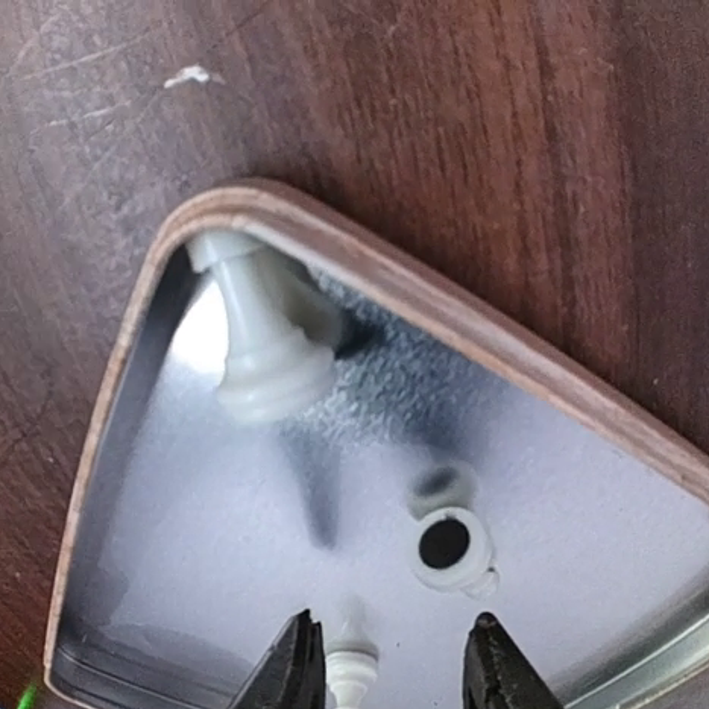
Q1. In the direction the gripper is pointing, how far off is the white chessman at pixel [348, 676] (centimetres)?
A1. 1.1cm.

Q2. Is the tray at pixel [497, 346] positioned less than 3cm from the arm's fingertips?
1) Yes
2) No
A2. 2

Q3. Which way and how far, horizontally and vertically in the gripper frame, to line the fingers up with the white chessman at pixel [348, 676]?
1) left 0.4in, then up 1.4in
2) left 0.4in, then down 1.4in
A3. 2

